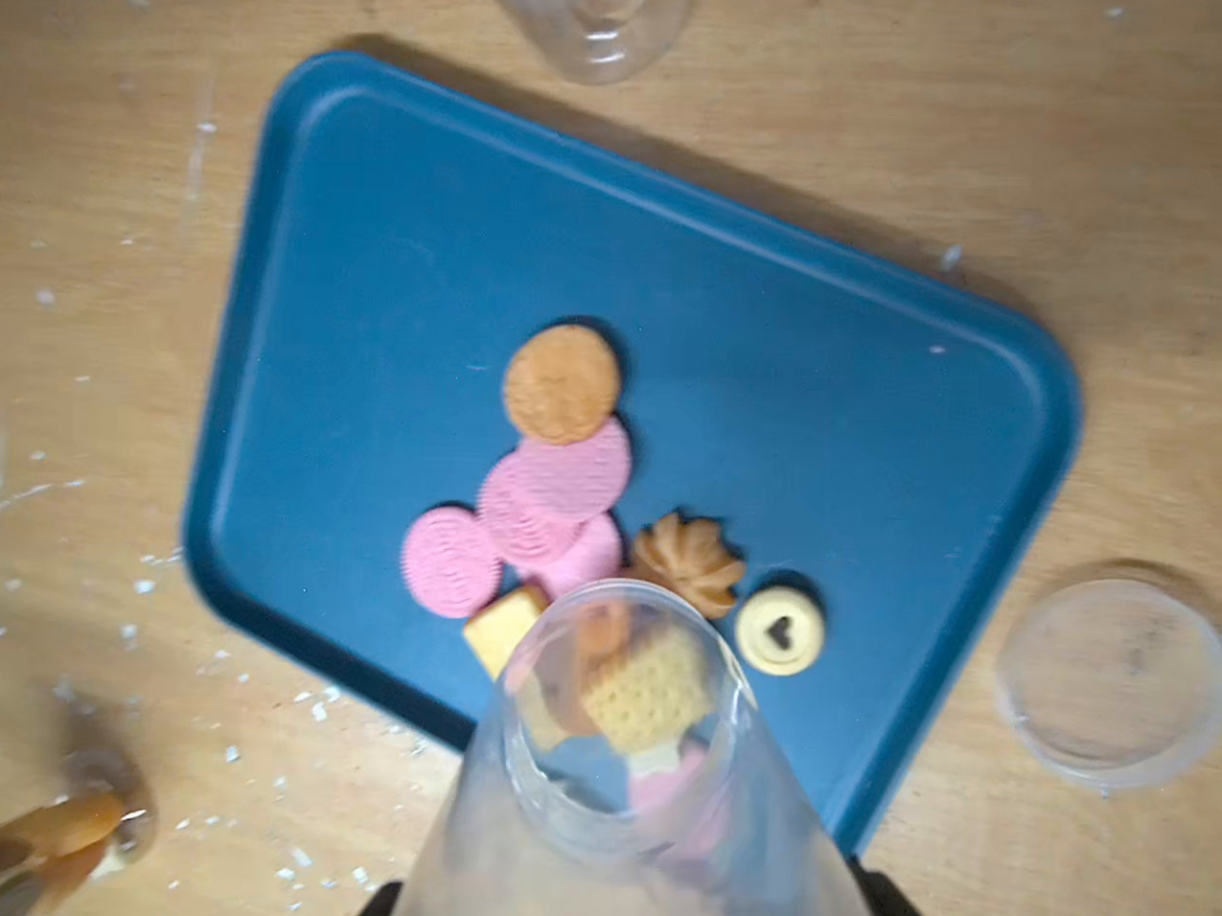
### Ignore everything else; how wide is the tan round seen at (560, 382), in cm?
~4.4 centimeters

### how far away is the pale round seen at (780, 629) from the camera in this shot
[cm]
~23.4 centimeters

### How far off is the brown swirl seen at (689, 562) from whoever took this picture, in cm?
~23.4 centimeters

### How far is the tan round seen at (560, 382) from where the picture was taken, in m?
~0.235 meters

